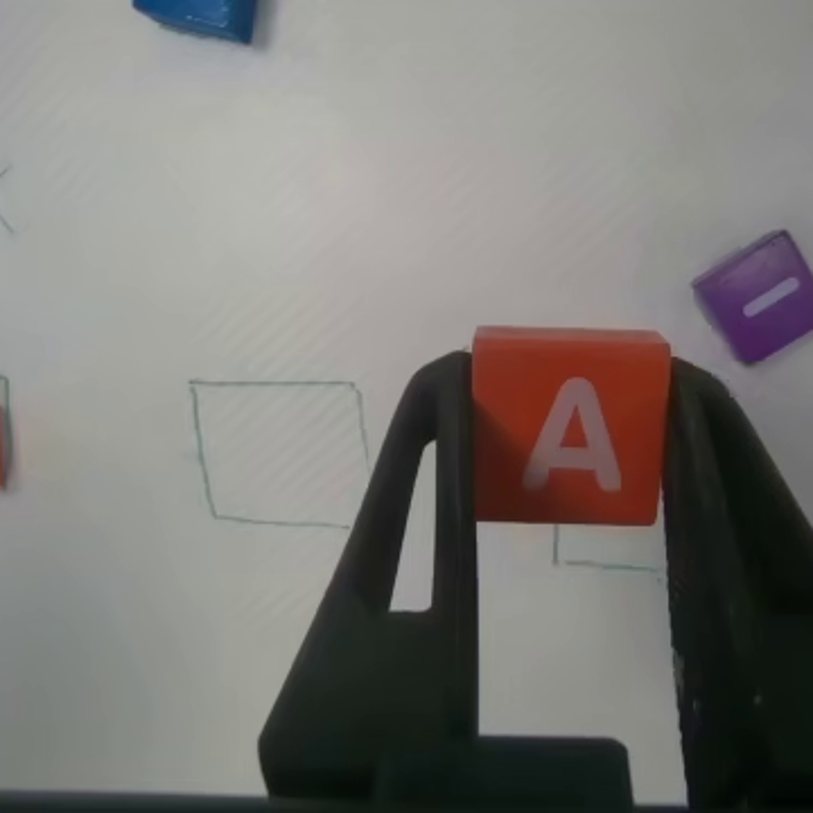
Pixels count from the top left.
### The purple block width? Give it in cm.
about 3.0 cm

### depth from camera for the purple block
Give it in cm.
about 21.2 cm

